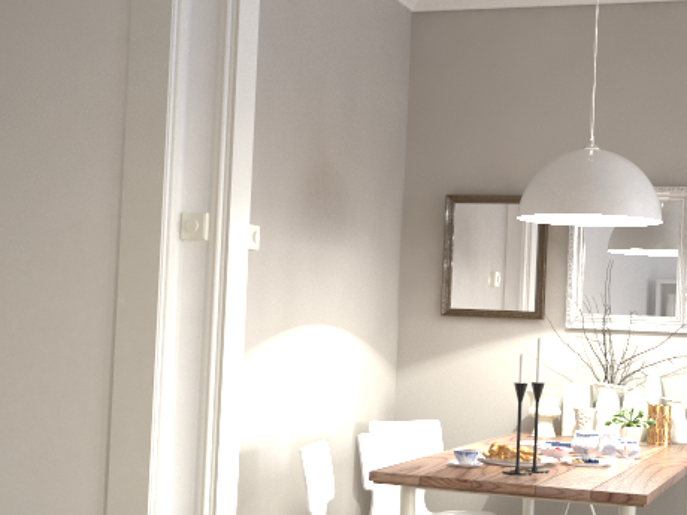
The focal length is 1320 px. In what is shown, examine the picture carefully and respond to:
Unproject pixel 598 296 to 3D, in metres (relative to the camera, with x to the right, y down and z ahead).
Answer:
(1.13, 0.17, 5.84)

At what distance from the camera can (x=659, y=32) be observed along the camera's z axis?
5.82m

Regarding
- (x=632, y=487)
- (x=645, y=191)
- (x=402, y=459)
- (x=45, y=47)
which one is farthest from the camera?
(x=402, y=459)

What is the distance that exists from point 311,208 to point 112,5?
1.29m

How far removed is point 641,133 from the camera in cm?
582

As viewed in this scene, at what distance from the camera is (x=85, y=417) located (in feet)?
13.6

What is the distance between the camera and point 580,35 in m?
5.94

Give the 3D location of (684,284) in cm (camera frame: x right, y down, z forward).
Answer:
(147, 12, 569)

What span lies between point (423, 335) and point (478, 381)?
0.34 meters

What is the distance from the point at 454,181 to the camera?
6.12m

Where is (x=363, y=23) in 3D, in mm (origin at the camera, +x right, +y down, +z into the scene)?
(86, -997, 5654)

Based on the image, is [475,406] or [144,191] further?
[475,406]

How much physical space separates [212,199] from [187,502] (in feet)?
3.13

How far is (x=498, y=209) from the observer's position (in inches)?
237

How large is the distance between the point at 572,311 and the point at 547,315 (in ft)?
0.41

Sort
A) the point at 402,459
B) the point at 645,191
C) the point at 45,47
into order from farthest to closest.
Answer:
the point at 402,459, the point at 645,191, the point at 45,47

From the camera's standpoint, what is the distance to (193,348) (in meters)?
4.17

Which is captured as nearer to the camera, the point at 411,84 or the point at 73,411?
the point at 73,411

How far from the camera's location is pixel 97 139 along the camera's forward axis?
4190mm

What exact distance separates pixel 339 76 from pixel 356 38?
10.0 inches

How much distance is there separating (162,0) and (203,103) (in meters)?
0.34

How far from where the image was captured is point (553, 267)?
5.93m

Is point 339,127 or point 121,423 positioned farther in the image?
point 339,127
